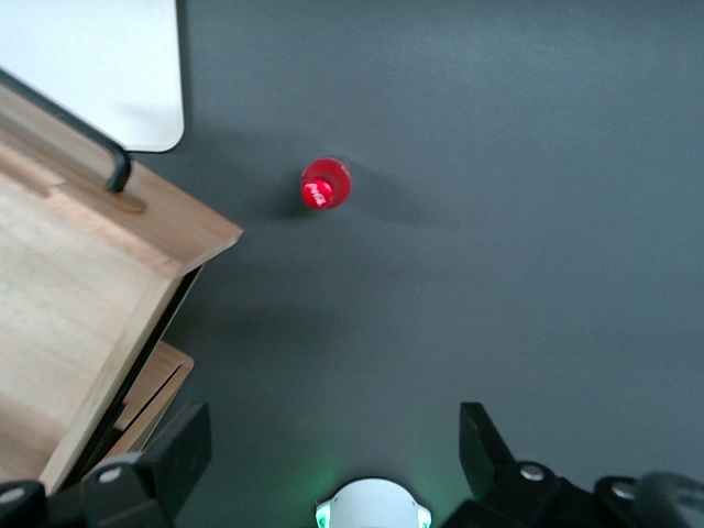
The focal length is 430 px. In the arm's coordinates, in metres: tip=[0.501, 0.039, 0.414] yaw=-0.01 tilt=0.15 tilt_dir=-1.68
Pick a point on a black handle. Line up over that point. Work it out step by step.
Black handle: pixel (116, 184)
Going straight down, the gripper lands at: (354, 216)
Error right in the image ≈ -0.156 m
Error up in the image ≈ 0.071 m
Image right, in the arm's axes = (cos(yaw), sin(yaw)) = (cos(-0.01), sin(-0.01)) = (1.000, -0.010)
Image up, in the arm's axes = (-sin(yaw), cos(yaw)) = (0.010, 1.000)
Move = error right × image right + error up × image up = -0.156 × (1.000, -0.010) + 0.071 × (0.010, 1.000) = (-0.155, 0.073) m
Goal = tip + move = (0.501, 0.039) + (-0.155, 0.073) = (0.346, 0.112) m
Distance to move = √((-0.155)² + 0.073²) = 0.171 m
Lined up before the move (within 0.02 m)? 0.171 ≥ 0.02, so no
